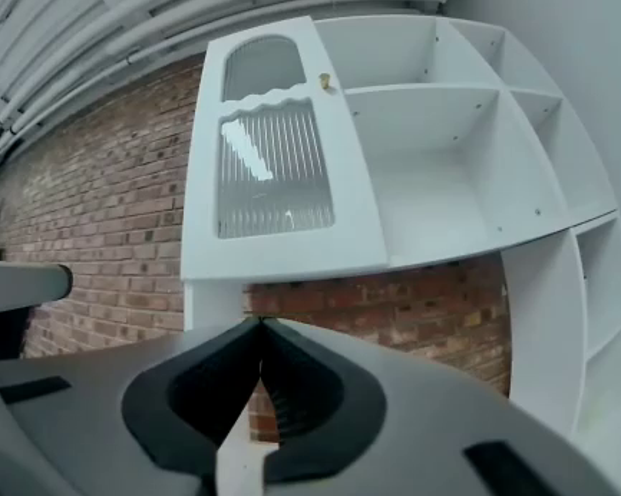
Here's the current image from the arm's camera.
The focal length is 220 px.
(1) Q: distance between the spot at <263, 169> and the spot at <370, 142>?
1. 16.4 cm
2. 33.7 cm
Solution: 2
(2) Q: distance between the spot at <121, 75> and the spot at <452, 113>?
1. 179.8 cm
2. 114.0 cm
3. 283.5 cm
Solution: 1
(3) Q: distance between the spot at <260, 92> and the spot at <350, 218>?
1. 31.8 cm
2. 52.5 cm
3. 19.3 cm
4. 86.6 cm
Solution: 1
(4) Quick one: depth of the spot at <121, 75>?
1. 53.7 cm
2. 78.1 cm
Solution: 2
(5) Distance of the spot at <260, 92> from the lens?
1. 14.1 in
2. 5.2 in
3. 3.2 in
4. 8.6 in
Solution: 1
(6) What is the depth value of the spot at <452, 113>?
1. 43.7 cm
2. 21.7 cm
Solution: 1
